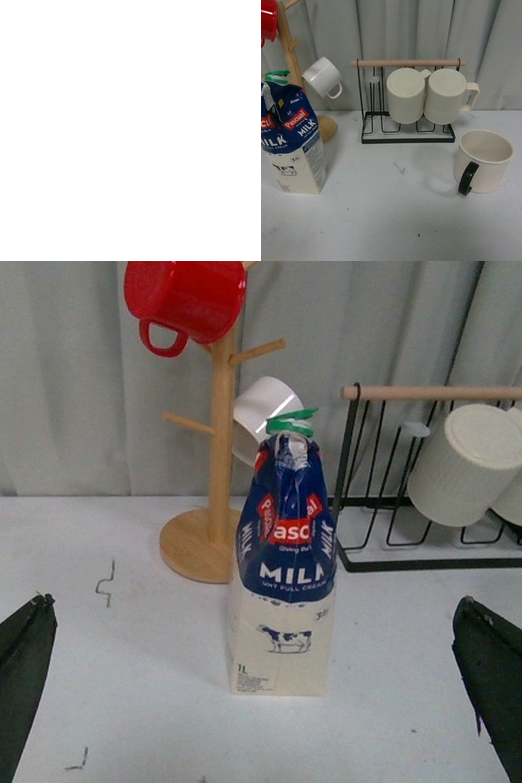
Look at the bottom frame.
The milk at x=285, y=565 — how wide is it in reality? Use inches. 2.8 in.
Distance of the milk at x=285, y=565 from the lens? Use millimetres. 301 mm.
